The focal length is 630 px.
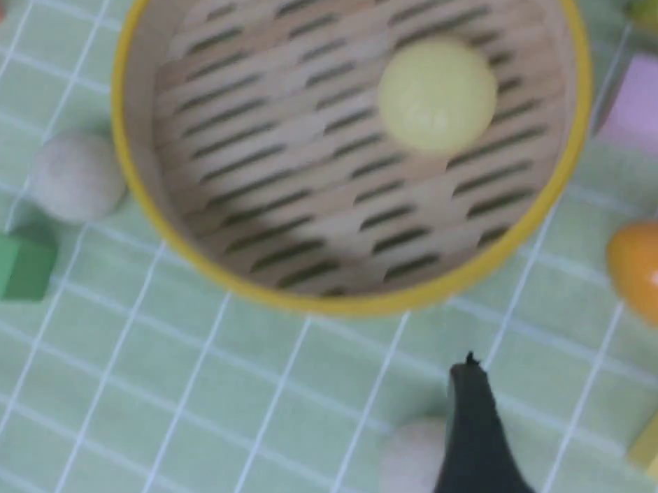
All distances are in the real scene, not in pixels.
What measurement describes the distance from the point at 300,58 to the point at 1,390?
0.886 feet

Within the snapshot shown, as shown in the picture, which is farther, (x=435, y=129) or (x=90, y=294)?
(x=90, y=294)

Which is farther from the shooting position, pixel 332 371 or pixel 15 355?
pixel 15 355

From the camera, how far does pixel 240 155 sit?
13.31 inches

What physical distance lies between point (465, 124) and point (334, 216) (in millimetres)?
79

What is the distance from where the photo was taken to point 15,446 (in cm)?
38.3

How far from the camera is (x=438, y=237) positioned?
313mm

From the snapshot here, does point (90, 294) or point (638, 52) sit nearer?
point (638, 52)

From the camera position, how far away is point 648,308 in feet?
0.931

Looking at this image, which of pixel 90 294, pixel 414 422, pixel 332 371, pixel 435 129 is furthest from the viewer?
pixel 90 294

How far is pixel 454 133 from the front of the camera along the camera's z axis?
294 mm

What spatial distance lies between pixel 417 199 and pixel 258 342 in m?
0.122

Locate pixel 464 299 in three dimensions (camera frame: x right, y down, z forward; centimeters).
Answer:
(7.2, 2.8, 33.6)

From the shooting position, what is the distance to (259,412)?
35.3 centimetres

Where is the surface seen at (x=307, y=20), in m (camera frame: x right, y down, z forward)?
(-0.012, -0.121, 0.341)

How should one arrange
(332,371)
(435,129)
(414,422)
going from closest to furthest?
(435,129) → (414,422) → (332,371)

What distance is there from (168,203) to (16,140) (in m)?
0.148

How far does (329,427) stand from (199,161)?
160mm

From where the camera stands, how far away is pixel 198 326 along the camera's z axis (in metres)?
0.368

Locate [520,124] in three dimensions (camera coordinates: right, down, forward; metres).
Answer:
(0.094, -0.060, 0.312)

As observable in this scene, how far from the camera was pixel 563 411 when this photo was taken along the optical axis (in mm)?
319

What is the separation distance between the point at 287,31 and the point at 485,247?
0.513ft

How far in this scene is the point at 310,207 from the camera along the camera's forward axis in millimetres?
329
